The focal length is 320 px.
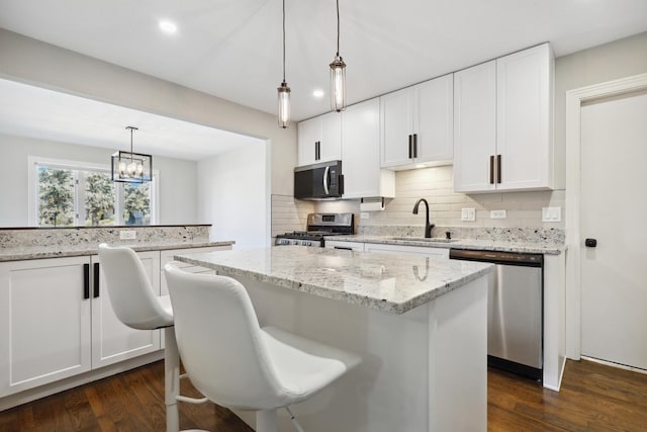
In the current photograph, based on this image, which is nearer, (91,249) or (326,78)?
(91,249)

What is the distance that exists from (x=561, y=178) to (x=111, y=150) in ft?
22.2

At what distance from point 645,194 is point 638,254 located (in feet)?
1.41

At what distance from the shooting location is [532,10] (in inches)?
78.5

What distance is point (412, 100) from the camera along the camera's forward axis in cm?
310

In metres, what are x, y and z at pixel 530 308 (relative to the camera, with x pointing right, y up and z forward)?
(1.39, -0.62, 2.14)

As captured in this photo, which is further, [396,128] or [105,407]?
[396,128]

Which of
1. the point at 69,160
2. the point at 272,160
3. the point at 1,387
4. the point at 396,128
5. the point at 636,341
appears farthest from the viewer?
the point at 69,160

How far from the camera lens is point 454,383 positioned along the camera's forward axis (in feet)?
3.53

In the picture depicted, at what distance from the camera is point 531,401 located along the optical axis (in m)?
1.93

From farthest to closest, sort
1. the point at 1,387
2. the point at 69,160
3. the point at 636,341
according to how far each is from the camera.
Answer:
the point at 69,160 > the point at 636,341 > the point at 1,387

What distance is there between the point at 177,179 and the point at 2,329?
17.3ft

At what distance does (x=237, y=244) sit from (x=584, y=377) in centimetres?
495

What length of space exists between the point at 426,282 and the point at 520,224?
2231 millimetres

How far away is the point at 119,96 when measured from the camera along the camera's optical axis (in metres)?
2.68

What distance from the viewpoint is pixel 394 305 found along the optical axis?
0.73m

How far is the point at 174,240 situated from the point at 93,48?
5.23 ft

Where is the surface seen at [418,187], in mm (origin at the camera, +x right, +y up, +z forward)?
(1016, 304, 3426)

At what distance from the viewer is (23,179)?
16.3 ft

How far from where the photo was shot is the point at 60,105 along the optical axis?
11.9 ft

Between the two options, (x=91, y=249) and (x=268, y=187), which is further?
(x=268, y=187)

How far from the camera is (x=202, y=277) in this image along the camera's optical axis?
0.78 metres

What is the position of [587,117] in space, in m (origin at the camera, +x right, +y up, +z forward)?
(2.07, 0.77, 2.49)
